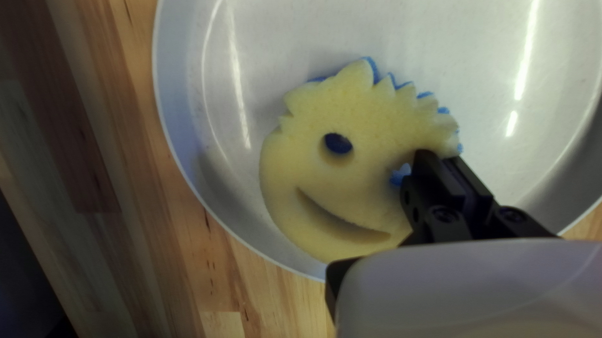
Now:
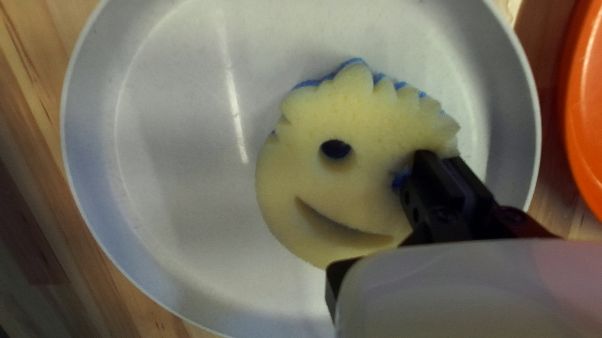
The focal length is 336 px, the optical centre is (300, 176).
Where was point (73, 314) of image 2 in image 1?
[119, 248]
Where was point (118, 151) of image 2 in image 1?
[201, 53]
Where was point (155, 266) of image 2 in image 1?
[223, 192]
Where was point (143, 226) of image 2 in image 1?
[214, 145]
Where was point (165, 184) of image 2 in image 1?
[245, 97]
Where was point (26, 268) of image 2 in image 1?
[75, 193]
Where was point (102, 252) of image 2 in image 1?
[162, 177]
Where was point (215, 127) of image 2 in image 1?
[313, 30]
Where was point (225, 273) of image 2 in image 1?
hidden
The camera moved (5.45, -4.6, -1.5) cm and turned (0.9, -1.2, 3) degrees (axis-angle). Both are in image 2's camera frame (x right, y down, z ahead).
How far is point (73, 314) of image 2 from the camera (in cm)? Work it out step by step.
In image 1: (119, 248)
Lens distortion: small
Without the rotation = (119, 248) rotated by (-0.9, 1.2, -3) degrees = (131, 262)
Parallax in x = 131 - 73 = 58 px
Pixels from centre = 131 - 300 = -169 px
Depth = (focal length * move right - pixels from centre * move ahead) / parallax = (336 * 5.45 - (-169) * (-1.5)) / 58 = (1831.2 - 253.5) / 58 = 1577.7 / 58 = 27.2 cm
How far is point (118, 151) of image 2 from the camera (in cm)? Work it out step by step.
In image 1: (201, 53)
Lens distortion: small
Without the rotation = (201, 53) rotated by (-0.9, 1.2, -3) degrees = (203, 65)
Parallax in y = 65 - 151 = -86 px
Pixels from centre = 65 - 176 = -111 px
Depth = (focal length * move down - pixels from centre * move ahead) / parallax = (336 * (-4.6) - (-111) * (-1.5)) / (-86) = (-1545.6 - 166.5) / (-86) = -1712.1 / (-86) = 19.9 cm
